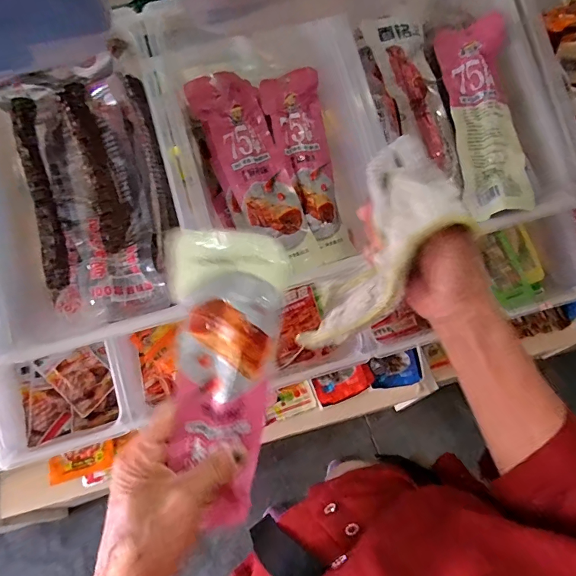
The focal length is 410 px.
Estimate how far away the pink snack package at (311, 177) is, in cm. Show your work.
Opposite edges: (286, 73), (326, 264)
Real size ≈ 24.1 cm
Size in the image = √((326 - 286)² + (264 - 73)²) = 195 px
Distance from the camera = focal length × real size / size in the image = 410 × 24.1 / 195 = 50.7 cm
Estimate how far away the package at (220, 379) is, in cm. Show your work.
Opposite edges: (227, 229), (227, 526)
Real size ≈ 21.1 cm
Size in the image = 526 - 229 = 297 px
Distance from the camera = focal length × real size / size in the image = 410 × 21.1 / 297 = 29.1 cm
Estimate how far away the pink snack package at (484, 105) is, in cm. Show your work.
Opposite edges: (467, 27), (504, 211)
Real size ≈ 21.6 cm
Size in the image = √((504 - 467)² + (211 - 27)²) = 188 px
Distance from the camera = focal length × real size / size in the image = 410 × 21.6 / 188 = 47.1 cm
